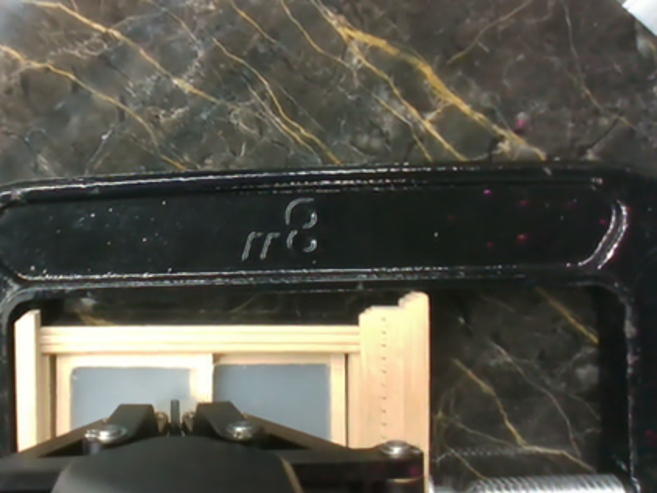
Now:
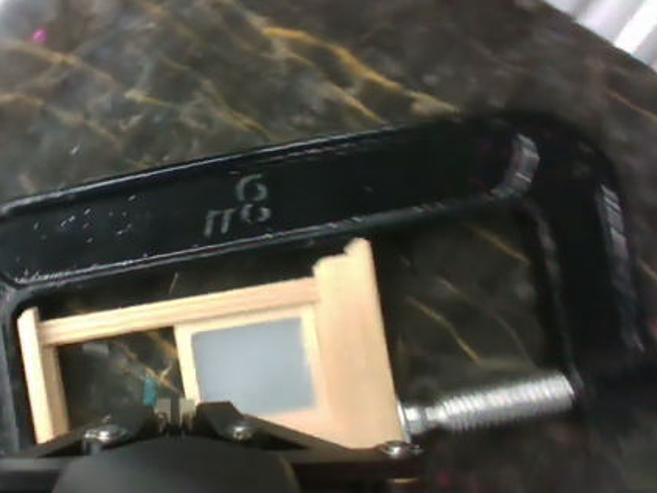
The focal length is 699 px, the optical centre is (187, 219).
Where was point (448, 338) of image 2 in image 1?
[491, 411]
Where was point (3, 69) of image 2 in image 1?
[35, 31]
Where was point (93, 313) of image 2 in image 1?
[103, 326]
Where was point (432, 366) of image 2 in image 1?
[469, 440]
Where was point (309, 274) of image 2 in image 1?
[353, 321]
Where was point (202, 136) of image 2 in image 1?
[252, 142]
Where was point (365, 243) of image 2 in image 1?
[424, 298]
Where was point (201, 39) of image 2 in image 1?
[264, 31]
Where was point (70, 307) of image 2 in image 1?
[78, 315]
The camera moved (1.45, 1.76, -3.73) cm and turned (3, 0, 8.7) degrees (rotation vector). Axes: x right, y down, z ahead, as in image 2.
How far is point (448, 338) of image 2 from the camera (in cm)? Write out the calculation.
Same point in image 1: (491, 411)
Lens distortion: small
With the camera's turn undone = (491, 411) rotated by (-3, 0, -8.7) degrees = (524, 402)
Disparity in x = 524 - 448 = 76 px
Pixels from centre = 524 - 187 = 337 px
Depth = (focal length · move right - pixels from centre · move ahead) / disparity = (699 · 1.45 - 337 · (-3.73)) / 76 = (1013.55 - (-1257.01)) / 76 = 2270.56 / 76 = 29.9 cm
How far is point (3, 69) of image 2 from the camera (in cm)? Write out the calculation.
Same point in image 1: (35, 31)
Lens distortion: small
With the camera's turn undone = (35, 31) rotated by (-3, 0, -8.7) degrees = (13, 94)
Disparity in y = 94 - 69 = 25 px
Pixels from centre = 94 - 219 = -125 px
Depth = (focal length · move down - pixels from centre · move ahead) / disparity = (699 · 1.76 - (-125) · (-3.73)) / 25 = (1230.24 - 466.25) / 25 = 763.99 / 25 = 30.6 cm
